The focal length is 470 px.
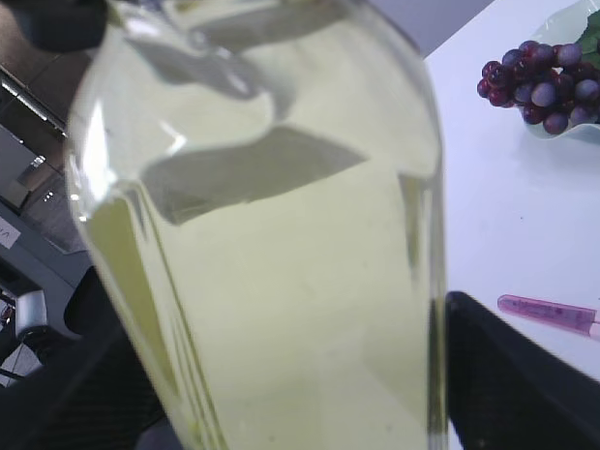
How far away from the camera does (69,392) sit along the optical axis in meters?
0.08

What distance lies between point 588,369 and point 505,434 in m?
0.28

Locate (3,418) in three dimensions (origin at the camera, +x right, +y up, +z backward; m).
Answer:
(-0.043, -0.028, -0.071)

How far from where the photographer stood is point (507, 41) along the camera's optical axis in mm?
618

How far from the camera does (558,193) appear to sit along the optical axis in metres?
0.42

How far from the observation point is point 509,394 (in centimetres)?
8.5

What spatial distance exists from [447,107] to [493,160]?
142 mm

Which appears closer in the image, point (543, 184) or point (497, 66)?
point (497, 66)

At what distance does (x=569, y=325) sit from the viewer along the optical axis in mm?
337

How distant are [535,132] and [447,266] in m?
0.14

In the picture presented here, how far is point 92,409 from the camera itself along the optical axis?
0.284 feet

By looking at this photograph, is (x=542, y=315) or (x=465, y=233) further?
(x=465, y=233)

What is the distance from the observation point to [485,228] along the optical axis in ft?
1.45

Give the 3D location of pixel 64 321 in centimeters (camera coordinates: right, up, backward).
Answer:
(-20.4, -8.4, -41.8)

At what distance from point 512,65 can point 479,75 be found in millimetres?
239

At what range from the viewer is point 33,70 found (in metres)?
3.86

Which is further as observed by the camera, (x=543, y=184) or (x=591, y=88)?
(x=543, y=184)
